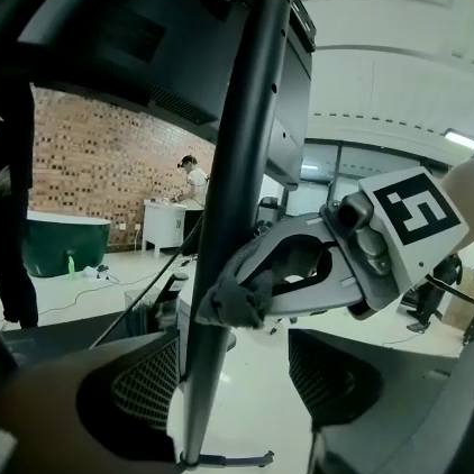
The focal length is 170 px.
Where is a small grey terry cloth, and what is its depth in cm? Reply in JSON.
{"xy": [234, 304], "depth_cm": 11.3}
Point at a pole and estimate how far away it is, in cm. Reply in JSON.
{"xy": [249, 109], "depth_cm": 12.9}
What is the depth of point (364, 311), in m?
0.130
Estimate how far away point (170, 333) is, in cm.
7.9
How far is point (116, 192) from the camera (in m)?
2.052
